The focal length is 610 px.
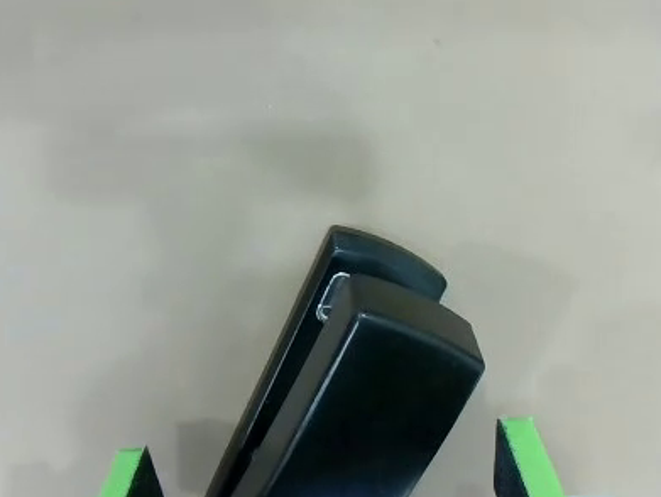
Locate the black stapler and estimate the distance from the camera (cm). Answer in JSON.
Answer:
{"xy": [332, 452], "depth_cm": 11.0}

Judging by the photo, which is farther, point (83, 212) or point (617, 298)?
point (617, 298)

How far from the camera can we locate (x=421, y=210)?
15.8 centimetres

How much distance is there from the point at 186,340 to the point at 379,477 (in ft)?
0.218

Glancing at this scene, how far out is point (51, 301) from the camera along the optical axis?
14.9cm

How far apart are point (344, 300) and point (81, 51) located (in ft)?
0.304

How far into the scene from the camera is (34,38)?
0.455 feet

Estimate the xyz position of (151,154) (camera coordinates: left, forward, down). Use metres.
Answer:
(0.044, 0.147, -0.024)

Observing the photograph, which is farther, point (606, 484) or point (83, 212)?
point (606, 484)

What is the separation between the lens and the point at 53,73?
0.141 meters

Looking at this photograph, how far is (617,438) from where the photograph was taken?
178 millimetres

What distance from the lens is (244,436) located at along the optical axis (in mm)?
152

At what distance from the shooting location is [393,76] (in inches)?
5.99

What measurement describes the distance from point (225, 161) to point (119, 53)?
0.039 m

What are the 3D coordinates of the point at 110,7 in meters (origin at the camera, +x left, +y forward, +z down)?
(0.055, 0.140, -0.062)

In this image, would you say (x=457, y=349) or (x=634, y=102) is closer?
(x=457, y=349)

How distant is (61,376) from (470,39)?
142mm

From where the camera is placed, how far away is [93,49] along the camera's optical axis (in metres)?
0.141
